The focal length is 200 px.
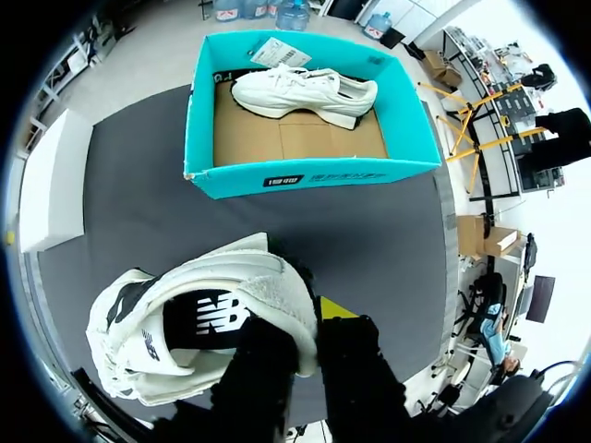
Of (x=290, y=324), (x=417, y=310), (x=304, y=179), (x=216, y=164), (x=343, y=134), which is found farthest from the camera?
(x=417, y=310)

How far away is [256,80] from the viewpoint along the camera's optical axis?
279 mm

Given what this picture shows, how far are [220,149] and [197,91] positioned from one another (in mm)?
141

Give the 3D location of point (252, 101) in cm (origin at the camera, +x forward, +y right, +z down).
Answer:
(29.9, -10.7, -23.8)

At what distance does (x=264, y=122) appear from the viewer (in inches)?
13.71

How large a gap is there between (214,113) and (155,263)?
1.065 ft

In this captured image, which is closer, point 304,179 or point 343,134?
point 304,179

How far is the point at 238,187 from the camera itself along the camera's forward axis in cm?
27.8

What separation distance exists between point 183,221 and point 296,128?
29.3 centimetres

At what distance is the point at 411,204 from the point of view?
0.452 metres

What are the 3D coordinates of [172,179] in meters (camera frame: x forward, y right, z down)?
(0.301, -0.267, -0.093)

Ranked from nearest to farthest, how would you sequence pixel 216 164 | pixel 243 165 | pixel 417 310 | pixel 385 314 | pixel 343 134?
pixel 243 165
pixel 216 164
pixel 343 134
pixel 385 314
pixel 417 310

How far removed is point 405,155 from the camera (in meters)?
0.366

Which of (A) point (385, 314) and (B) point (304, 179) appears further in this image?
(A) point (385, 314)

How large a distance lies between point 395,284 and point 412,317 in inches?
5.60

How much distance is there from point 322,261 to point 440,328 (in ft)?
1.772

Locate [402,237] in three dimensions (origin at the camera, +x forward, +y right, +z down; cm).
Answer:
(44.0, 22.9, 2.6)

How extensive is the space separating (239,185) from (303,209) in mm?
142

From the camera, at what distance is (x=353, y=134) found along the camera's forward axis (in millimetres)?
402

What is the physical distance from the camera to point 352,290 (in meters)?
0.399

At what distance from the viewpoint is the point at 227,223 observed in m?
0.333

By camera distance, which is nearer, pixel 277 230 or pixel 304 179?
pixel 304 179

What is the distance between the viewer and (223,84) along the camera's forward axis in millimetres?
319
